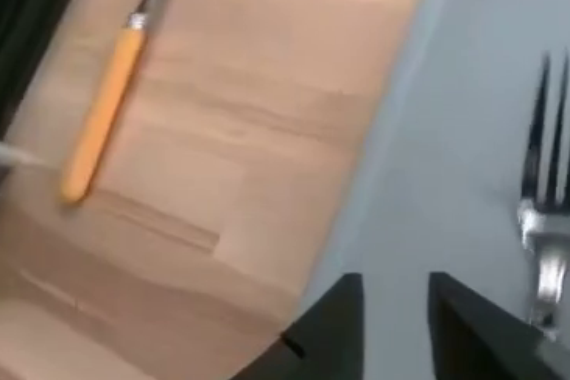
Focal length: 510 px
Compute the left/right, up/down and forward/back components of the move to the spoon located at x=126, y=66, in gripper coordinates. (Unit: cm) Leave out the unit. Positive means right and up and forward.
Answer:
[-13, 3, 17]
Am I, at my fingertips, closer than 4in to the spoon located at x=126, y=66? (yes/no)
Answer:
no
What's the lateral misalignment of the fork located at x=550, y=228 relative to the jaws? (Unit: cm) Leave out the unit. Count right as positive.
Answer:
6
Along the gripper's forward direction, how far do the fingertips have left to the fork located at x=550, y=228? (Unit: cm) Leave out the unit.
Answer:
6
